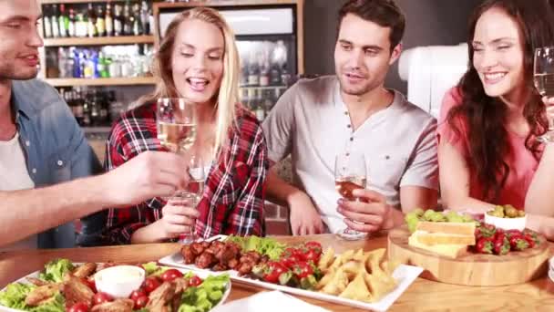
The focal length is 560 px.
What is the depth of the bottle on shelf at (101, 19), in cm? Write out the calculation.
Endpoints: (99, 5), (101, 36)
Actual span ≈ 29.0 cm
Span in pixels = √((101 − 99)² + (36 − 5)²) = 31 px
Depth = focal length × actual span ÷ span in pixels = 560 × 29.0 ÷ 31 = 523.9 cm
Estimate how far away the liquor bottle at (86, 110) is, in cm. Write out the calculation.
Endpoints: (87, 89), (85, 126)
Actual span ≈ 35.3 cm
Span in pixels = √((87 − 85)² + (126 − 89)²) = 37 px
Depth = focal length × actual span ÷ span in pixels = 560 × 35.3 ÷ 37 = 534.3 cm
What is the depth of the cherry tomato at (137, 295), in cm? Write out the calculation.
Endpoints: (130, 298), (145, 290)
Actual span ≈ 3.2 cm
Span in pixels = √((145 − 130)² + (298 − 290)²) = 17 px
Depth = focal length × actual span ÷ span in pixels = 560 × 3.2 ÷ 17 = 105.4 cm
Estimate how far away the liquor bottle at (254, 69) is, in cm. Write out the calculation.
Endpoints: (254, 53), (253, 85)
Actual span ≈ 28.7 cm
Span in pixels = √((254 − 253)² + (85 − 53)²) = 32 px
Depth = focal length × actual span ÷ span in pixels = 560 × 28.7 ÷ 32 = 502.2 cm
